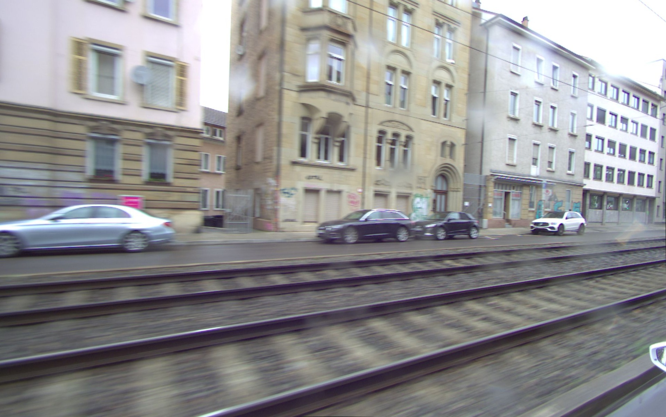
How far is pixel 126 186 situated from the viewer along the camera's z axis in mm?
13652

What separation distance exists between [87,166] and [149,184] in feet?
7.21

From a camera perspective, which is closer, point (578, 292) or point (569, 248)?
point (578, 292)

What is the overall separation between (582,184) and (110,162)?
41.6m

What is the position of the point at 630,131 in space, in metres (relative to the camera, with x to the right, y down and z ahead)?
(37.32, -9.60, 43.19)

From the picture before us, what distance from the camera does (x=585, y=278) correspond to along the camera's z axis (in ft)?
24.5

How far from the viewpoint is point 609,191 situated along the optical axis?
40.8m

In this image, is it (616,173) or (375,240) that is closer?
(375,240)

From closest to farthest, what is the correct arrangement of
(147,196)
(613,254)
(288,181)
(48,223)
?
1. (48,223)
2. (613,254)
3. (147,196)
4. (288,181)

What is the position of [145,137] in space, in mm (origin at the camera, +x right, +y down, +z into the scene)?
(-7799, -2899, 13998)

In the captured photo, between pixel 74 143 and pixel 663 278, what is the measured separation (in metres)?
18.3

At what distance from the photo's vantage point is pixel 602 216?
40.0m

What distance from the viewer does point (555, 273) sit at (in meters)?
7.36

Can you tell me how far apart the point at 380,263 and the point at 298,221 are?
950 cm

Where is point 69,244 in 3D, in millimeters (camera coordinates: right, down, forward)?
(-7463, 912, 9570)

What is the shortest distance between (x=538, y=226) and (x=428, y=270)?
2005cm

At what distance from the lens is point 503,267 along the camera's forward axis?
8.40 metres

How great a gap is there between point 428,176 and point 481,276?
15.5 m

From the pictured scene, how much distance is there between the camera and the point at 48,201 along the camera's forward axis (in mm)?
12356

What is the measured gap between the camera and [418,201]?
858 inches

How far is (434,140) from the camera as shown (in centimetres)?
2231

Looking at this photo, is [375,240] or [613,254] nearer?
[613,254]

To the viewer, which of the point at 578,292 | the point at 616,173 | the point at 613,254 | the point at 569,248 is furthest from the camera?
the point at 616,173
